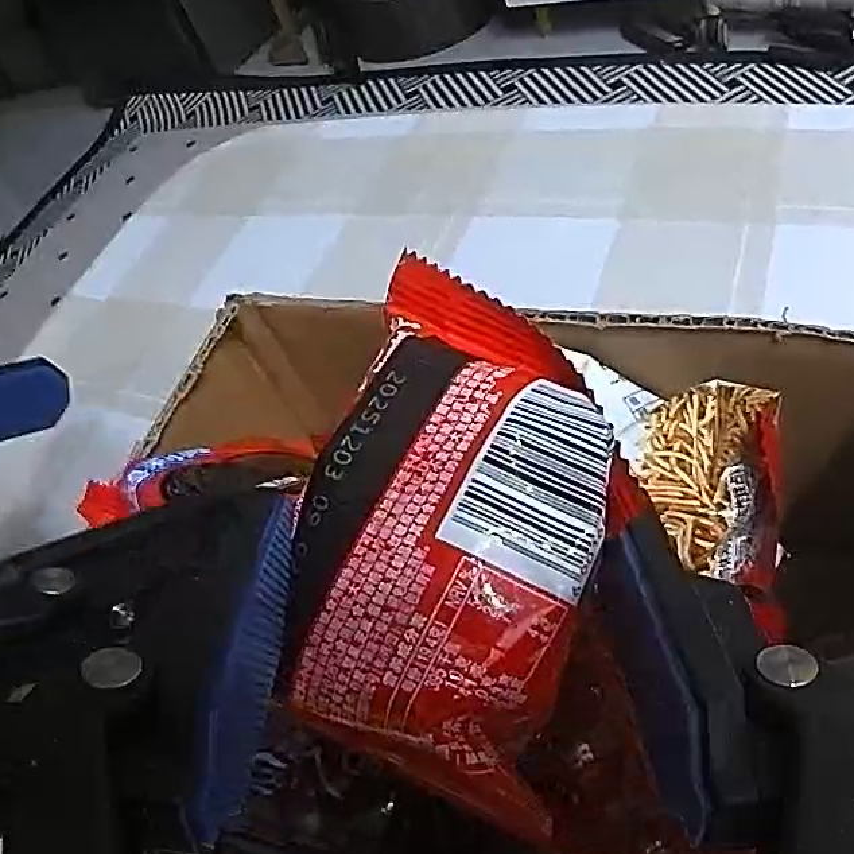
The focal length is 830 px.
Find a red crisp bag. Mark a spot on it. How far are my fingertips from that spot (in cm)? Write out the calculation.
Where the fingertips would meet: pixel (451, 532), depth ~ 12.9 cm
Red crisp bag: pixel (465, 496), depth ~ 10.8 cm
Forward = object depth - fingertip depth = 10.8 - 12.9 = -2.1 cm
Right of the fingertips ~ 0.2 cm
Down from the fingertips ~ -1.1 cm
Distance = sqrt(forward**2 + right**2 + down**2) = sqrt((-2.1)**2 + 0.2**2 + (-1.1)**2) = 2.4 cm
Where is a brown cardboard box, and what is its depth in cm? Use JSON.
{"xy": [278, 369], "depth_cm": 29.1}
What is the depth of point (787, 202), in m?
0.397
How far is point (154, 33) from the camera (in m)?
2.126
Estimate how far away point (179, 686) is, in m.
0.073
